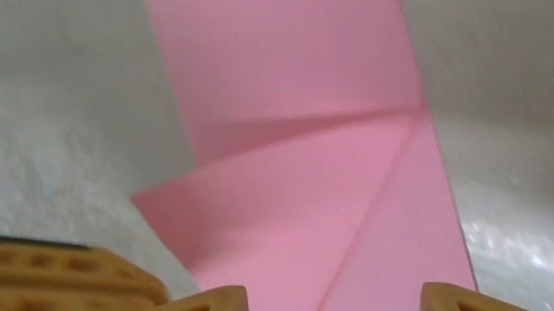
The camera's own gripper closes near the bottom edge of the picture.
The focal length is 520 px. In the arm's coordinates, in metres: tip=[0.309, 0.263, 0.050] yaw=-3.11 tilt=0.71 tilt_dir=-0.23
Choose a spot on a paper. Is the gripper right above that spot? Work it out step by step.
Paper: at (315, 203)
Where the gripper would land: (447, 224)
Offset right in the image ≈ -0.042 m
Offset up in the image ≈ -0.009 m, ignoring height (the point only appears above the landing spot because of the viewpoint)
Image right, in the arm's axes = (cos(yaw), sin(yaw)) = (cos(-3.11), sin(-3.11)) = (-1.000, -0.032)
Image up, in the arm's axes = (-sin(yaw), cos(yaw)) = (0.032, -1.000)
Move = offset right × image right + offset up × image up = -0.042 × (-1.000, -0.032) + (-0.009) × (0.032, -1.000) = (0.042, 0.010) m
Goal = tip + move = (0.309, 0.263) + (0.042, 0.010) = (0.351, 0.273) m
Distance to move = √(0.042² + 0.010²) = 0.043 m
Lined up (within 0.02 m)? 0.043 ≥ 0.02, so no
